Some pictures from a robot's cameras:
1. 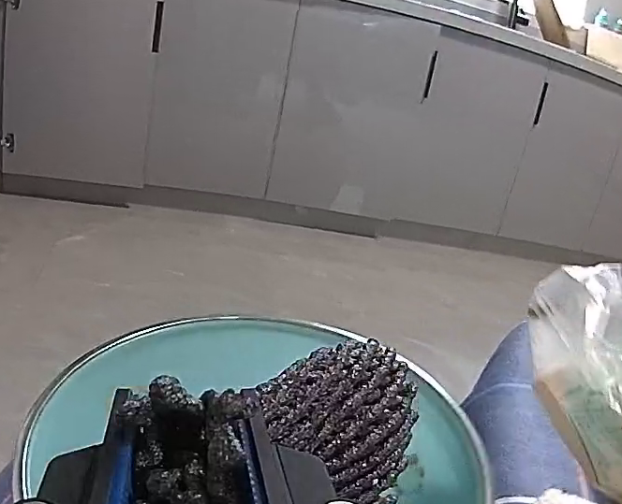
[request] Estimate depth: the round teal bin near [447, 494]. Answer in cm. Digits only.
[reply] 27.6
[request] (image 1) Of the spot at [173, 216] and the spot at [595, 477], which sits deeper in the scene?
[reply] spot at [173, 216]
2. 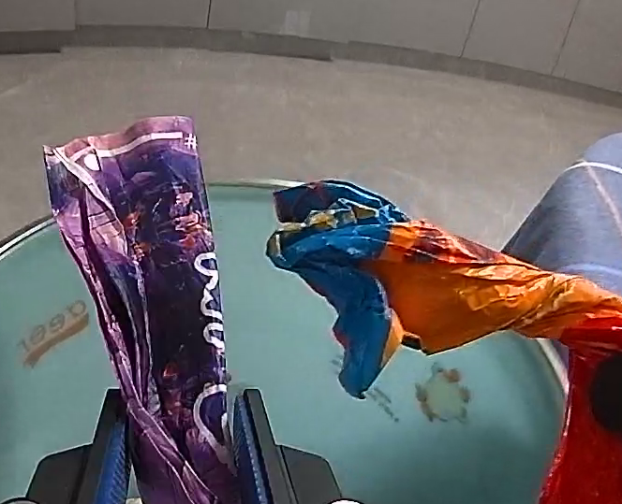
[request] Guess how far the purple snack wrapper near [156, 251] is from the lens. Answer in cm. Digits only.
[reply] 12.8
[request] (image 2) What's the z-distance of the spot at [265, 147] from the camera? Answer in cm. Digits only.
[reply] 133.2
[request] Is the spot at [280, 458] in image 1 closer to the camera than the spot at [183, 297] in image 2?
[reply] yes
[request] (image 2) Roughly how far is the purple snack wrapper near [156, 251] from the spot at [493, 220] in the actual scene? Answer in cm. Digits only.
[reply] 133.4
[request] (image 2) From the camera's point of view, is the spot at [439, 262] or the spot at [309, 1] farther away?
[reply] spot at [309, 1]
